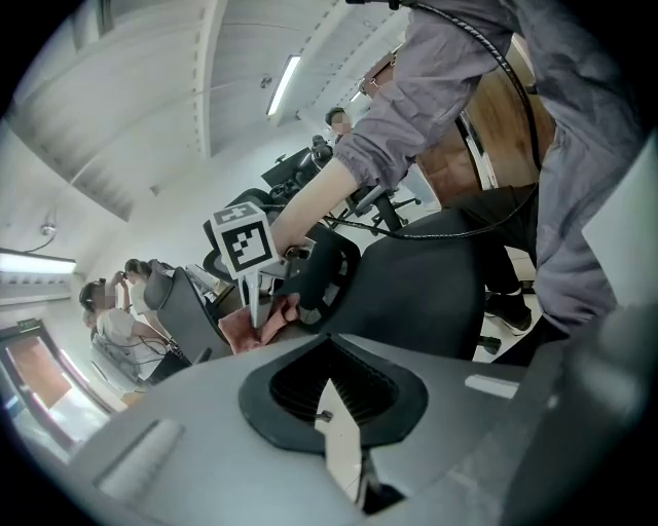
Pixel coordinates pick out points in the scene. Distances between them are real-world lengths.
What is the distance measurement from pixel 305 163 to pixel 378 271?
3.21 m

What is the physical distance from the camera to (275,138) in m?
2.89

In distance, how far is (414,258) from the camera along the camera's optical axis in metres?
0.40

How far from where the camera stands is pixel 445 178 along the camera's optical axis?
0.63 meters

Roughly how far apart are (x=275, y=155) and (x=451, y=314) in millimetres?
3779

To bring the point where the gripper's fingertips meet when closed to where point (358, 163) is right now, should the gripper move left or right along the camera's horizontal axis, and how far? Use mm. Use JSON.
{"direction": "right", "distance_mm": 39}

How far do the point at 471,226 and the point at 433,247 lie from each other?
0.382 feet

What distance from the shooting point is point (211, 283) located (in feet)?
5.00

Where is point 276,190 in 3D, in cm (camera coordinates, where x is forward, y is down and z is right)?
(145.2, -71.0, -54.4)

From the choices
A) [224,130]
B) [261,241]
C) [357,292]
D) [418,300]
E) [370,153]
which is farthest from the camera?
[224,130]

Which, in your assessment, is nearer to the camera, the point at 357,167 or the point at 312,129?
the point at 357,167

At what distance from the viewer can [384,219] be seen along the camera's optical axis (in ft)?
1.99

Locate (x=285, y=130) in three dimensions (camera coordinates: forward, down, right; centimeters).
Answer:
(304.3, -314.2, -107.4)

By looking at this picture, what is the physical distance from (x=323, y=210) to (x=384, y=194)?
0.39 m

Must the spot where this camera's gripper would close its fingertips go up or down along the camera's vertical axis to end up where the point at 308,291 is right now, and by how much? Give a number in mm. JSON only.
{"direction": "down", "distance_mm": 72}

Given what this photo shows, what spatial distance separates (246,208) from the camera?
186mm

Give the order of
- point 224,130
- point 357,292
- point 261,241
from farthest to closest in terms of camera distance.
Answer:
1. point 224,130
2. point 357,292
3. point 261,241

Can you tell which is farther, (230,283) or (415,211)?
(415,211)

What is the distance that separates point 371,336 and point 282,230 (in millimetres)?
296

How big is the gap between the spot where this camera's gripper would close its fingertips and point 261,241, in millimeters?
140

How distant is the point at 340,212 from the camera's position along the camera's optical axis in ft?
11.20

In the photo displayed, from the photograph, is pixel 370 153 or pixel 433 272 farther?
pixel 433 272

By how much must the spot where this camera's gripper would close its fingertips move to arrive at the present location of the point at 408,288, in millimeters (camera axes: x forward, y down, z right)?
(238, 14, 182)

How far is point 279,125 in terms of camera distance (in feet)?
9.77

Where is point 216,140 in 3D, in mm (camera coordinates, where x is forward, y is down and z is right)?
(2135, -2315, -2174)

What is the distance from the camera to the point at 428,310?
0.27 m

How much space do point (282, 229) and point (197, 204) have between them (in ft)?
9.78
